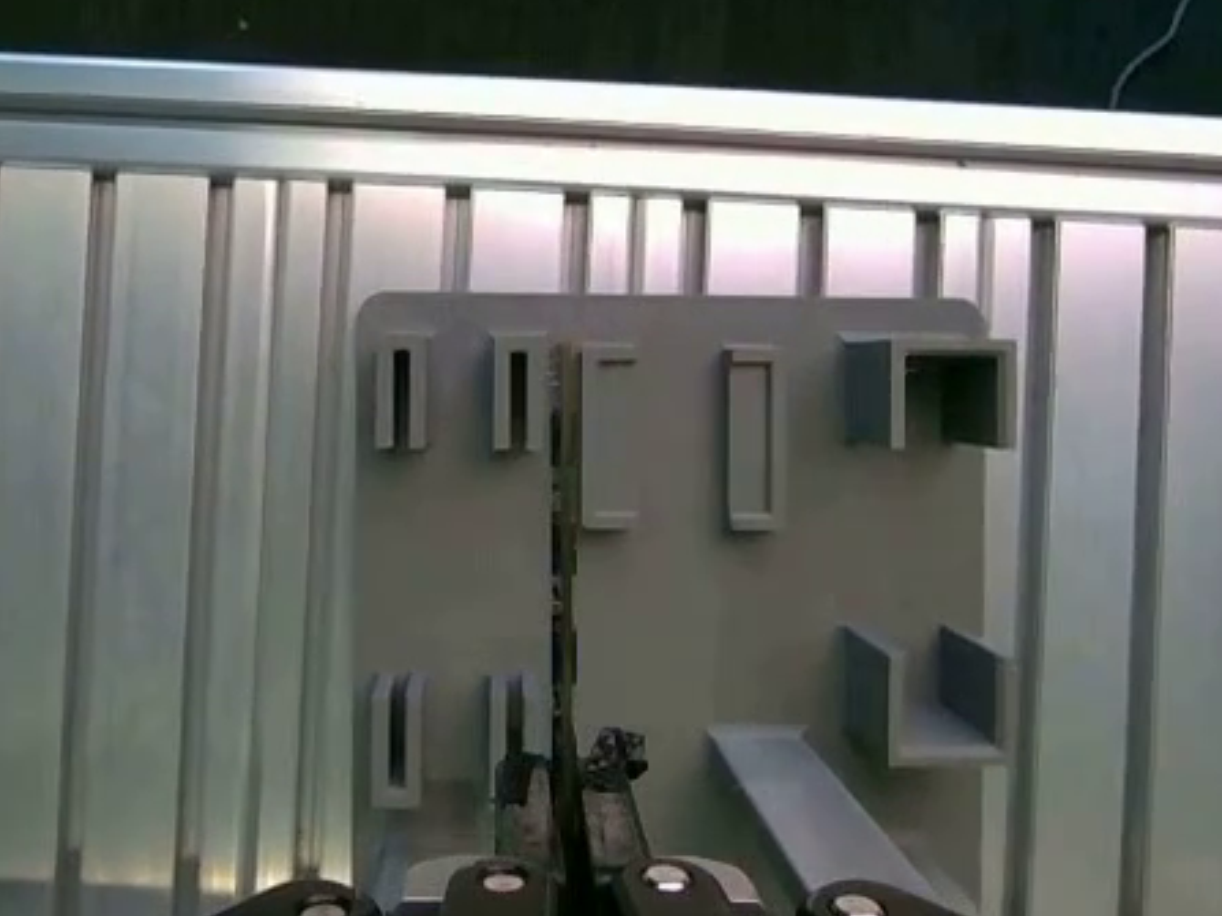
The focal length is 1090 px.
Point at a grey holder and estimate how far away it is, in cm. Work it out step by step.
Location: (947, 728)
Opposite edges: (843, 697), (1010, 697)
Size in the image = 1010 - 843 = 167 px
Physical size ~ 5.0 cm
Distance = focal length * physical size / size in the image = 1090 * 5.0 / 167 = 32.6 cm
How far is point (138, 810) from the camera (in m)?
0.356
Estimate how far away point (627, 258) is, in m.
0.362
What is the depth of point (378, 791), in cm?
32.9
